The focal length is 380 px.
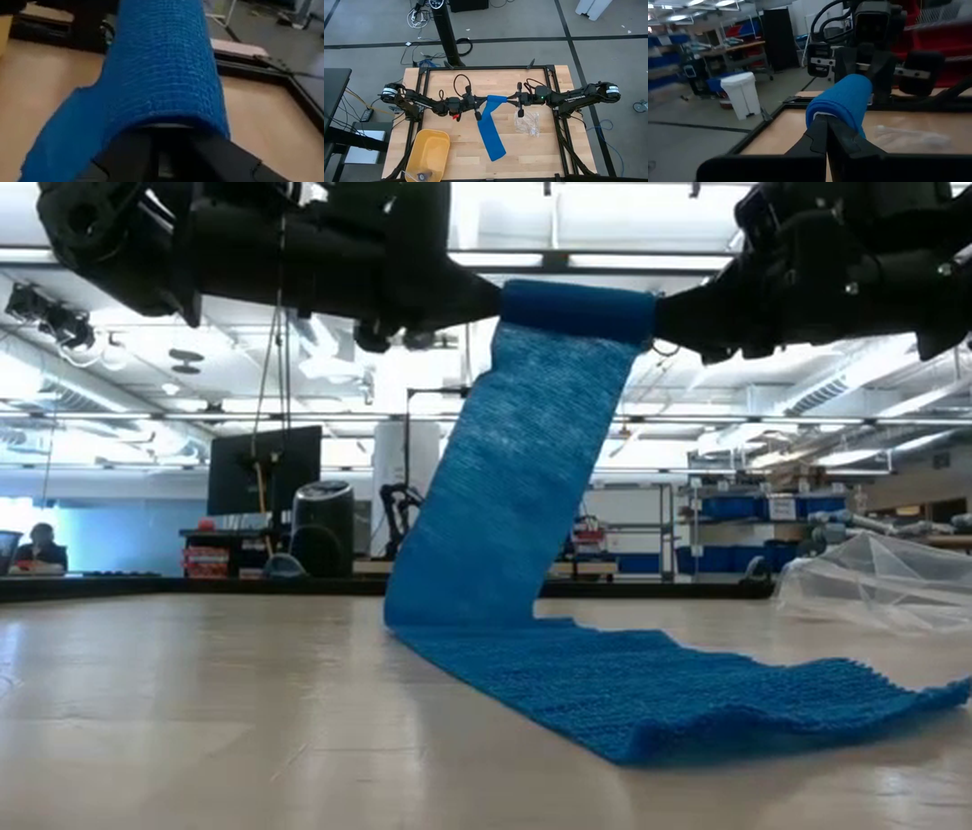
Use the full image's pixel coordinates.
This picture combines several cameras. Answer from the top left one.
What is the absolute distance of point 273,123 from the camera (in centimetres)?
57.3

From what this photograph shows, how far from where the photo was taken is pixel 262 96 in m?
0.645

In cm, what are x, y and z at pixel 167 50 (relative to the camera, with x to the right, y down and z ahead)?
(0.1, -1.1, 10.8)

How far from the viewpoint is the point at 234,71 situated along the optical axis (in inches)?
27.02

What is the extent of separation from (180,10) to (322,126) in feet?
1.698

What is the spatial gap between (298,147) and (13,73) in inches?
15.80

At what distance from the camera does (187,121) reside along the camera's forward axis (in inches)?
3.61

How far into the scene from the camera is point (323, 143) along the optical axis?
55.9 centimetres

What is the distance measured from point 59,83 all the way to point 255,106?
0.987 feet

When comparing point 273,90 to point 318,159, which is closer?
point 318,159

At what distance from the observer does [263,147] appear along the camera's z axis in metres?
0.514

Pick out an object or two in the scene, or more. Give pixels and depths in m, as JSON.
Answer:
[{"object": "roll", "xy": [163, 38], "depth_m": 0.113}]

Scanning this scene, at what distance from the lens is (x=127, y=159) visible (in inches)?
2.97

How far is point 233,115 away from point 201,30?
1.484 ft

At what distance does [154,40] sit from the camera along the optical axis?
11.3 centimetres

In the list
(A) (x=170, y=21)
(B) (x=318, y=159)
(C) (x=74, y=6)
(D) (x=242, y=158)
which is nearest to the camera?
(D) (x=242, y=158)

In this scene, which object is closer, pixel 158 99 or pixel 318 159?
pixel 158 99

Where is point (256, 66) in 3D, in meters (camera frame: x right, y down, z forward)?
(0.175, -0.048, 0.733)
